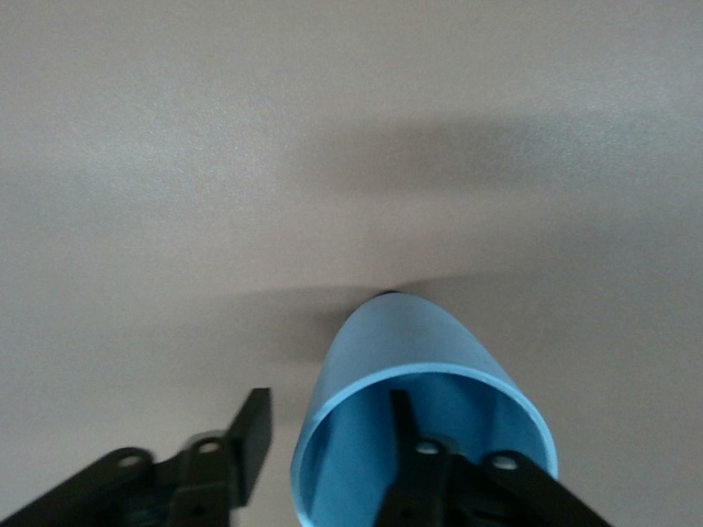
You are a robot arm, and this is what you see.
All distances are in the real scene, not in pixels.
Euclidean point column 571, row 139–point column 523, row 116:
1.0 inches
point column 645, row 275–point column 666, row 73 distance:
3.8 inches
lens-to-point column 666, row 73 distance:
7.7 inches
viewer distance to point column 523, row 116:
7.9 inches
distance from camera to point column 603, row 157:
8.0 inches
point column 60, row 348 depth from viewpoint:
8.7 inches
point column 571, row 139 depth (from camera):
8.0 inches
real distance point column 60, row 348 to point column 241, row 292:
4.0 inches
